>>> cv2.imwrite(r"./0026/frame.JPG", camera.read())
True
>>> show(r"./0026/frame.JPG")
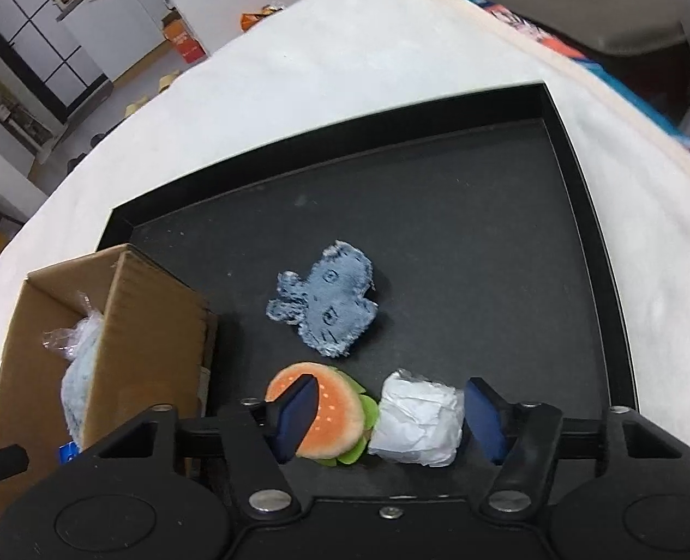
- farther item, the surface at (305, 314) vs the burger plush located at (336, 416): The surface at (305, 314)
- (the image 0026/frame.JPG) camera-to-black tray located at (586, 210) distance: 18.0 cm
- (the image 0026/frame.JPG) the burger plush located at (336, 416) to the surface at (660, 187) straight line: 22.1 cm
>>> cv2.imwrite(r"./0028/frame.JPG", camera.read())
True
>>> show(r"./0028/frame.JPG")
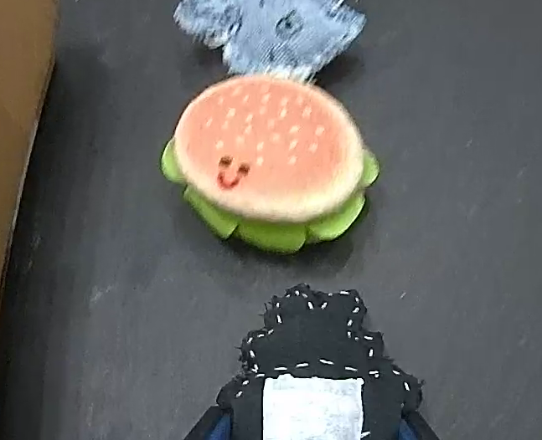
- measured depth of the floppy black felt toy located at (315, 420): 12.4 cm
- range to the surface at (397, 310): 17.4 cm
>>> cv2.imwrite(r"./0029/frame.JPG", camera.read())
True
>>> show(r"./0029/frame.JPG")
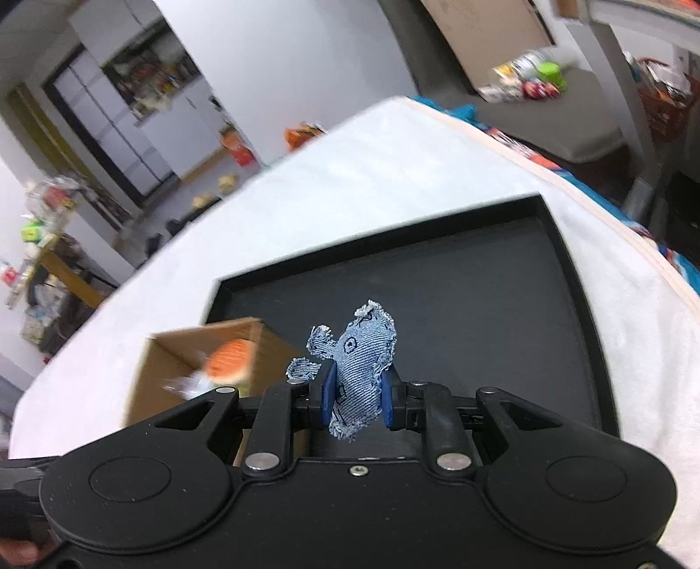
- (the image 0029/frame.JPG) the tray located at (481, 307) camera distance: 26.4 cm
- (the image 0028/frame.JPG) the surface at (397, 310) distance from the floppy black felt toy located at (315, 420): 5.9 cm
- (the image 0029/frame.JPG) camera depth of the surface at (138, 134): 226.7 cm
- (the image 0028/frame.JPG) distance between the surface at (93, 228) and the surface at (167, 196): 2.7 cm
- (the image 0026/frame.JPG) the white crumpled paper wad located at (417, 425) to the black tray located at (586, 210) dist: 13.7 cm
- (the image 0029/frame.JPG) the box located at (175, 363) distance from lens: 29.1 cm
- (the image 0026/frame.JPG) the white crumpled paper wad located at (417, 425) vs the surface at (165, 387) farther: The surface at (165, 387)
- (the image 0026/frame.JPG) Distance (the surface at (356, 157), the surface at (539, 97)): 13.5 cm
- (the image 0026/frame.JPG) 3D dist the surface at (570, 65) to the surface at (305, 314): 26.9 cm
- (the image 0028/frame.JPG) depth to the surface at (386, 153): 19.8 cm
